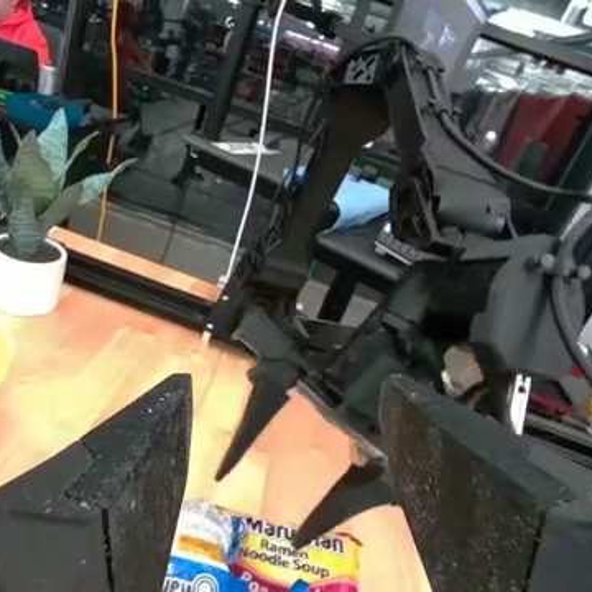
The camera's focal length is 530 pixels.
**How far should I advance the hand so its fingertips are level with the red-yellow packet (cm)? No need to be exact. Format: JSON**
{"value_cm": 20}

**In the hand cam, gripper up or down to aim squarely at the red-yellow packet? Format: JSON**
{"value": "down"}

